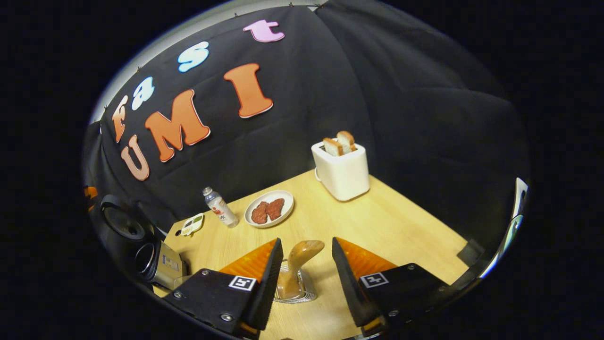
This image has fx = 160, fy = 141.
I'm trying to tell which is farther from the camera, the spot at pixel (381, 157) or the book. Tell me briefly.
I don't see a book.
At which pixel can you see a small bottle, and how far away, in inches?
(218, 206), 19 inches
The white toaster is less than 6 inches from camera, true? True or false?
False.
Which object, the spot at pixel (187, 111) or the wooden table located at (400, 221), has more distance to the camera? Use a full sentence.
As for the spot at pixel (187, 111) and the wooden table located at (400, 221), the farther away is the spot at pixel (187, 111).
